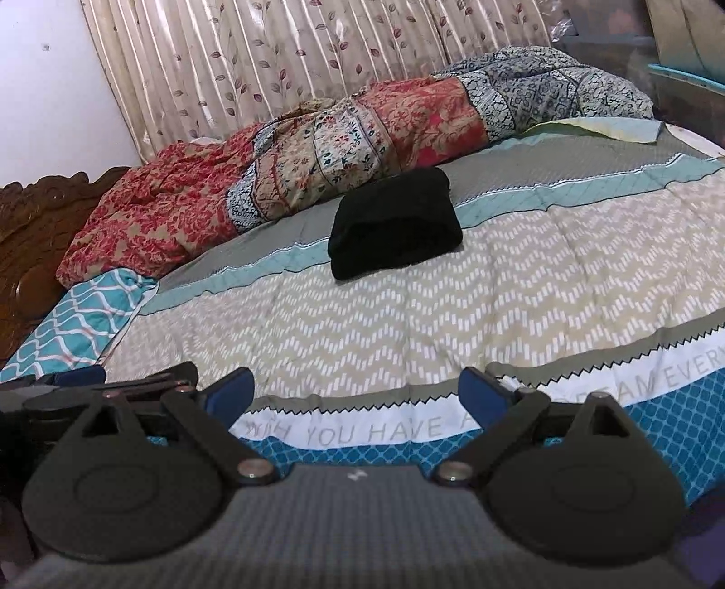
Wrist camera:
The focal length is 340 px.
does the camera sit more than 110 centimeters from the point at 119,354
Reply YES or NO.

NO.

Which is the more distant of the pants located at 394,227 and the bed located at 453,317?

pants

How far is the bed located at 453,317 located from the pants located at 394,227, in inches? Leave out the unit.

6.4

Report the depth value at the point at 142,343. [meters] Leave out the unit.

0.593

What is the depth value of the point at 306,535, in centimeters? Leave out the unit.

4.1

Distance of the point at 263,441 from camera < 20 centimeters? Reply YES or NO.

NO.

